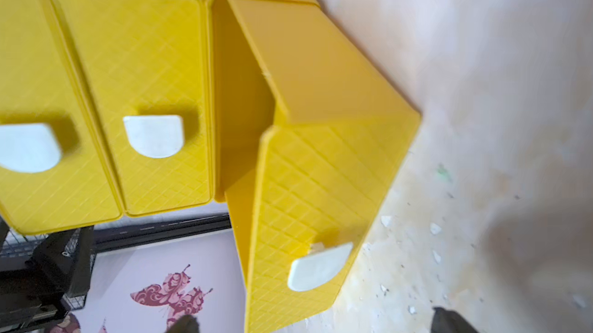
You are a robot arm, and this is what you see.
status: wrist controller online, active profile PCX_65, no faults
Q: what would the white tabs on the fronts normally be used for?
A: pulling the drawers open
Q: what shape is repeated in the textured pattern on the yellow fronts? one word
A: diamonds
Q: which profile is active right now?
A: the active profile is PCX_65.
Q: How far are the gripper fingertips from the white tab handle at (319, 271)? Reply in plain English.
A: Roughly 8 centimetres.
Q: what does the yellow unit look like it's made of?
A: molded plastic
